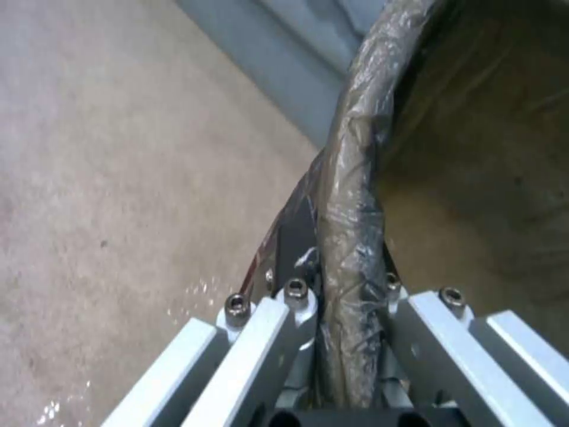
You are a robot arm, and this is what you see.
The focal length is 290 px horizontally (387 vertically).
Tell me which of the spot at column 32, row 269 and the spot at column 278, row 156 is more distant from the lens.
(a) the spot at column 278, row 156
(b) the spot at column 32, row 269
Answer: (a)
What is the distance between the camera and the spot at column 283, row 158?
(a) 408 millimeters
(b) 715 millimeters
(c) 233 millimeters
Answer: (b)
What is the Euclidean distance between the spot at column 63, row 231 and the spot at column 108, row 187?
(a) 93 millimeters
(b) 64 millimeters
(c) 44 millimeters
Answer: (a)
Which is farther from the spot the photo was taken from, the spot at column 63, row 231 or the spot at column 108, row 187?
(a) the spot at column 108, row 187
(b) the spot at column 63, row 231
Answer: (a)
